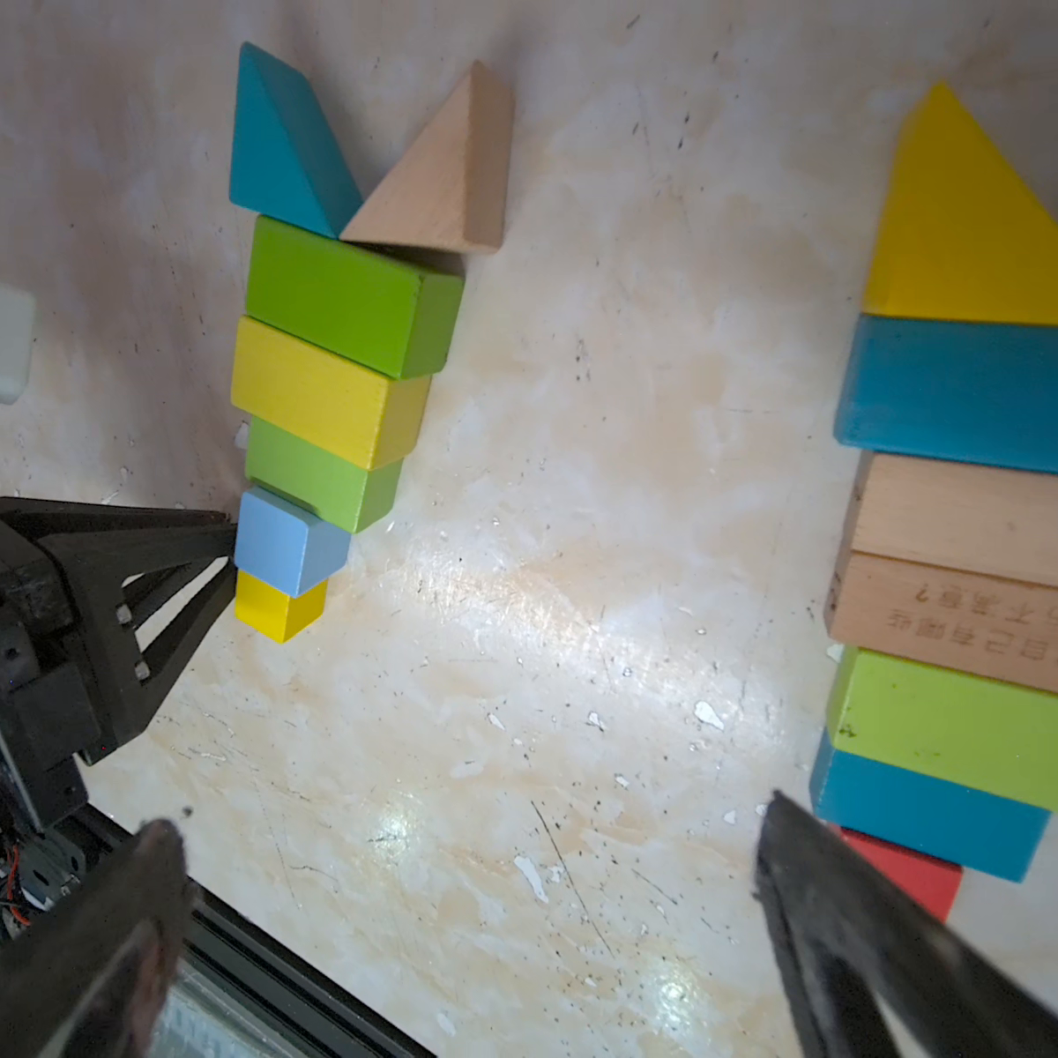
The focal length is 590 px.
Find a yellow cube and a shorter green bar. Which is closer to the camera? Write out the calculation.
Yellow cube: at (281, 599), depth ≈ 22.4 cm
Shorter green bar: at (326, 477), depth ≈ 20.1 cm
Comparison: 20.1 < 22.4
Answer: shorter green bar
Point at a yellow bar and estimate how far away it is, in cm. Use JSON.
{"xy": [326, 395], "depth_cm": 18.9}
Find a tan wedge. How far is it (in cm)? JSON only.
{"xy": [444, 175], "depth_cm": 15.9}
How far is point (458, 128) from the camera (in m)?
0.15
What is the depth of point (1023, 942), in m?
0.18
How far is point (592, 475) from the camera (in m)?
0.19
